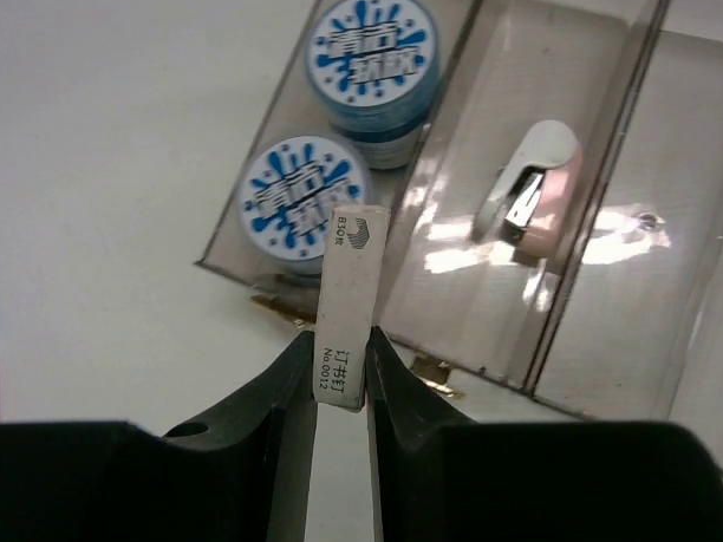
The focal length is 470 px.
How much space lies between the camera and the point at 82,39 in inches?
13.40

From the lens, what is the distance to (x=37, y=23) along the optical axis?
35.1 cm

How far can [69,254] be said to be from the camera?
0.307 metres

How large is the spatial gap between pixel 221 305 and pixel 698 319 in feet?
0.855

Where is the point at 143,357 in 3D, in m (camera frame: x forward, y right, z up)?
(0.284, -0.134, -0.053)

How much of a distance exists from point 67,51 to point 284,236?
0.886 feet

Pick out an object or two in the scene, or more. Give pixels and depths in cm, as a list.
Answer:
- translucent three-compartment bin (623, 216): 25.1 cm
- small pink stapler (534, 185): 23.6 cm
- small white staple box (346, 302): 12.4 cm

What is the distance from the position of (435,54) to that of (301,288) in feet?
0.401

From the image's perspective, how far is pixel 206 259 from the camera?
0.937ft

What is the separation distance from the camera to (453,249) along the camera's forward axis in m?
0.263

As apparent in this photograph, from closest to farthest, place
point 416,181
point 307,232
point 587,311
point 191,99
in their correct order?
point 307,232, point 587,311, point 416,181, point 191,99

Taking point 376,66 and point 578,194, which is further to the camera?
point 578,194

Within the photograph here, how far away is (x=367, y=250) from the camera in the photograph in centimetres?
12.3

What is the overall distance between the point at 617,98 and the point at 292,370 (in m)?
0.248

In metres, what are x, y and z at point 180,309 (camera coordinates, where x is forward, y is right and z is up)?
(0.286, -0.112, -0.024)

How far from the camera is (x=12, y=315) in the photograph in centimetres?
30.5

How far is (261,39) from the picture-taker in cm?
31.4

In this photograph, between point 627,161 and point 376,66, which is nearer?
point 376,66
